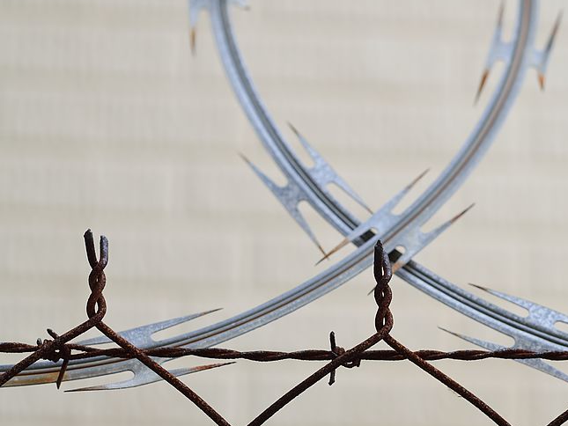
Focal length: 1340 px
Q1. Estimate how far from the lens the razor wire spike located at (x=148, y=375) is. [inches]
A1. Roughly 15.2 in.

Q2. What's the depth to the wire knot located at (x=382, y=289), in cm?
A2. It's roughly 36.3 cm from the lens.

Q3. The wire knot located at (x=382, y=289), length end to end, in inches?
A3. 1.0 in or so.

